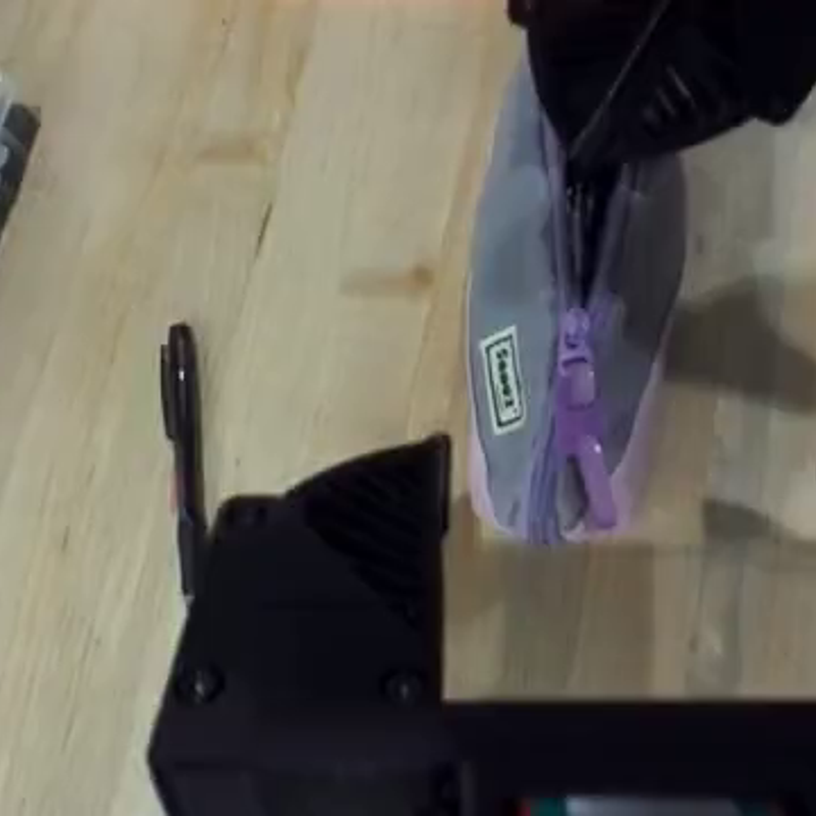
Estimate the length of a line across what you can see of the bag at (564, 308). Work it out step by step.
Real span ≈ 8.2 cm
Edge pixels: (470, 291), (666, 327)
Apparent span = √((666 - 470)² + (327 - 291)²) = 199 px
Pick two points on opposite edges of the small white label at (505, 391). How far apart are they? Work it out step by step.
Real span ≈ 4.0 cm
Edge pixels: (498, 333), (510, 432)
Apparent span = √((510 - 498)² + (432 - 333)²) = 100 px
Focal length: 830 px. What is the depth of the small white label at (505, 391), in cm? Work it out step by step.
Distance from the camera = focal length · real span / apparent span = 830 · 4.0 / 100 = 33.2 cm
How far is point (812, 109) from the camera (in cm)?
40.2
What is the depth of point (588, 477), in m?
0.31
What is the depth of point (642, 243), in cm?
31.1
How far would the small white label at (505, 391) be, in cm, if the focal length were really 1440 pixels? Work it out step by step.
Distance from the camera = focal length · real span / apparent span = 1440 · 4.0 / 100 = 57.6 cm
